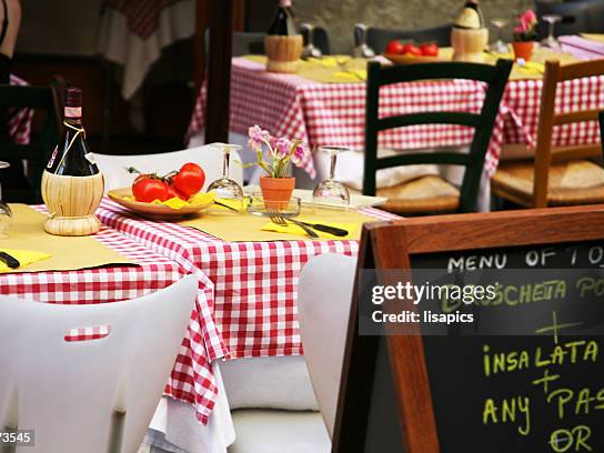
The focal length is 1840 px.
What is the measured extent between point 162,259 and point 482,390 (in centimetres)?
133

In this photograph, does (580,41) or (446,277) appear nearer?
(446,277)

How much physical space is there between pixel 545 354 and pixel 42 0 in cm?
988

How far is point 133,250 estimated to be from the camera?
11.6ft

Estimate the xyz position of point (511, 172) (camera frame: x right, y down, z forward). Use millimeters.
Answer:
(809, -208, 7111)

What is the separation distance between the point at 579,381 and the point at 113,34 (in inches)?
367

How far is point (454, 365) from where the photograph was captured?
2174mm

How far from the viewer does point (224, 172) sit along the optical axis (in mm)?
4232

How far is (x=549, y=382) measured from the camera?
7.47ft

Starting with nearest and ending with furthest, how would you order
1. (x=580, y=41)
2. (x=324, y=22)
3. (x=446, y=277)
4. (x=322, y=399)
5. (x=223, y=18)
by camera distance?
(x=446, y=277) < (x=322, y=399) < (x=223, y=18) < (x=580, y=41) < (x=324, y=22)

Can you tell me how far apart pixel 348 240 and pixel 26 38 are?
8378 mm

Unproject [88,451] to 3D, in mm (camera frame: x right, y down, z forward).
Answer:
(-324, 341, 2786)

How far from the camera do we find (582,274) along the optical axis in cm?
230

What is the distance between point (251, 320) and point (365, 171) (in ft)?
8.27

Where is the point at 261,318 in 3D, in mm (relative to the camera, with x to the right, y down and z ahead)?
(-80, 181, 3636)

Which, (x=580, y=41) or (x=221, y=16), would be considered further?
(x=580, y=41)

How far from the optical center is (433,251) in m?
2.11

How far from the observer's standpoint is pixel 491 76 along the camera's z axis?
6.10 metres

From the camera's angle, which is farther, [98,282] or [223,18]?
[223,18]

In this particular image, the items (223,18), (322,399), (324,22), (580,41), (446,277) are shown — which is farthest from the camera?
(324,22)

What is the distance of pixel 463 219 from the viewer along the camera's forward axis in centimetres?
212

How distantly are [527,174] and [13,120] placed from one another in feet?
6.44

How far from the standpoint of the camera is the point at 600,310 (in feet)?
7.70
